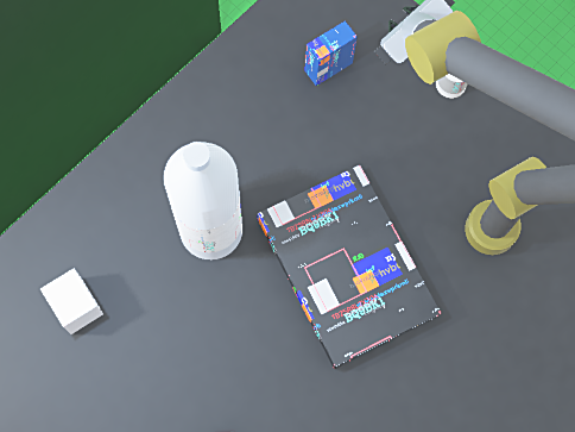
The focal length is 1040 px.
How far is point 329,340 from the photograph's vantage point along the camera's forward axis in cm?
140.5

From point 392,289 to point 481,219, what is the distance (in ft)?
0.513

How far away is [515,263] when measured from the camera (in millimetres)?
1464

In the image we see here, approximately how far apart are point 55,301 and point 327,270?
0.367 m

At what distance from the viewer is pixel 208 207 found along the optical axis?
1.233 m

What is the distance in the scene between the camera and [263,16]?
1.567m

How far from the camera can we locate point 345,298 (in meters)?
1.422

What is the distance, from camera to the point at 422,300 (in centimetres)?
142.2

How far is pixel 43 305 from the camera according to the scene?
1.437 meters

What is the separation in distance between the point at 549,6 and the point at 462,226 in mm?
1168

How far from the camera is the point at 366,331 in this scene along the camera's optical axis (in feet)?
4.623

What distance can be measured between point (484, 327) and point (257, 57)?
513 mm

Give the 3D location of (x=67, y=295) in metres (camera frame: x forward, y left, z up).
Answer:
(1.382, 0.291, -0.105)

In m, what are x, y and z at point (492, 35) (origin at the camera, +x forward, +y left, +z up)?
(2.436, -0.481, 0.424)

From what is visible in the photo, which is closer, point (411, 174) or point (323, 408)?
point (323, 408)

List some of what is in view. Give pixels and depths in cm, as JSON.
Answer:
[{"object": "box", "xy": [330, 52], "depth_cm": 145.4}, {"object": "book", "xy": [347, 265], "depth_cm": 143.4}]
